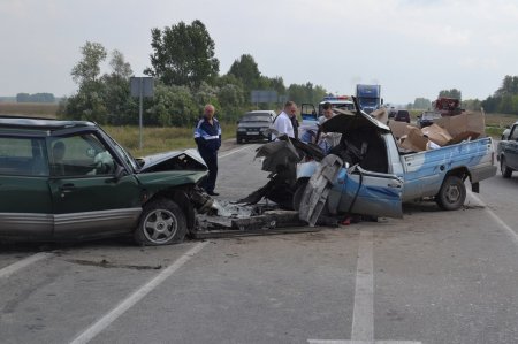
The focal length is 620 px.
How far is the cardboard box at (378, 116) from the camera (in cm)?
1143.8
